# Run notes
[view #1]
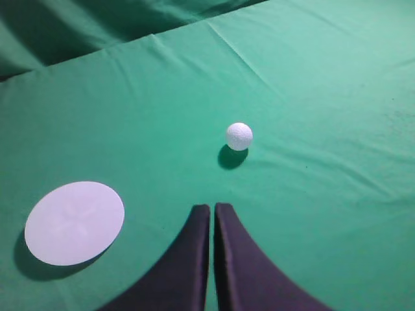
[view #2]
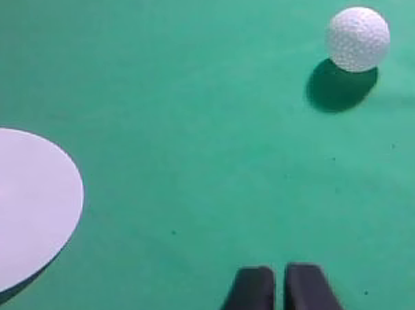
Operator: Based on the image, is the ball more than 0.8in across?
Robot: Yes
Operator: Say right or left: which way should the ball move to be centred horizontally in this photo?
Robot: left
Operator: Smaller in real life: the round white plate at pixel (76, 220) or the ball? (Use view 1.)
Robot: ball
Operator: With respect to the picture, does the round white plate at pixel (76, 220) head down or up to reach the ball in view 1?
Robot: up
